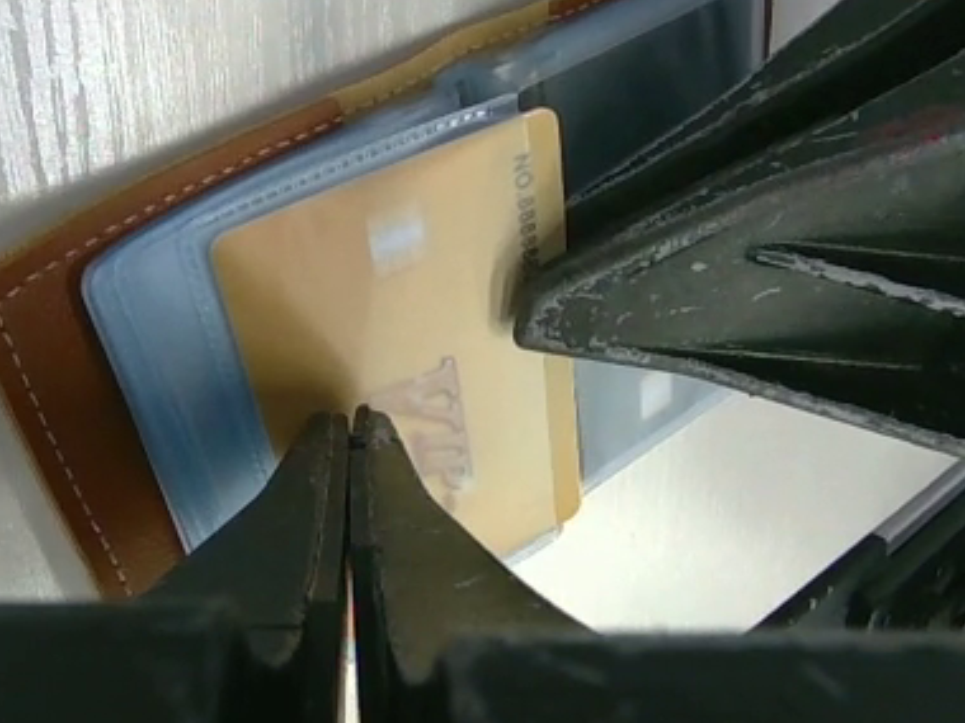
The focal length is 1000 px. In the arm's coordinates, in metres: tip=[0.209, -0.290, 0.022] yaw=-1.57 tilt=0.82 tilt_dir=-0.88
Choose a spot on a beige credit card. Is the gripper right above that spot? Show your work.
Beige credit card: pixel (366, 295)
Where the gripper would land: (305, 409)
Gap right in the picture: about 0.002 m
Gap up in the picture: about 0.023 m
Picture right, in the arm's axes = (cos(yaw), sin(yaw)) = (cos(-1.57), sin(-1.57)) = (0.001, -1.000)
Picture up, in the arm's axes = (-sin(yaw), cos(yaw)) = (1.000, 0.001)
Move = gap right * picture right + gap up * picture up = 0.002 * (0.001, -1.000) + 0.023 * (1.000, 0.001) = (0.023, -0.002) m
Goal = tip + move = (0.209, -0.290) + (0.023, -0.002) = (0.232, -0.292) m
Length of the move = sqrt(0.023^2 + (-0.002)^2) = 0.023 m
Lined up (within 0.02 m)? 0.023 >= 0.02, so no
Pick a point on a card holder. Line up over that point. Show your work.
Card holder: pixel (29, 320)
Where the gripper would land: (305, 409)
Gap right in the picture: about -0.044 m
Gap up in the picture: about 0.029 m
Picture right, in the arm's axes = (cos(yaw), sin(yaw)) = (cos(-1.57), sin(-1.57)) = (0.001, -1.000)
Picture up, in the arm's axes = (-sin(yaw), cos(yaw)) = (1.000, 0.001)
Move = gap right * picture right + gap up * picture up = -0.044 * (0.001, -1.000) + 0.029 * (1.000, 0.001) = (0.029, 0.044) m
Goal = tip + move = (0.209, -0.290) + (0.029, 0.044) = (0.238, -0.246) m
Length of the move = sqrt(0.029^2 + 0.044^2) = 0.053 m
Already lined up (within 0.02 m)? 0.053 >= 0.02, so no
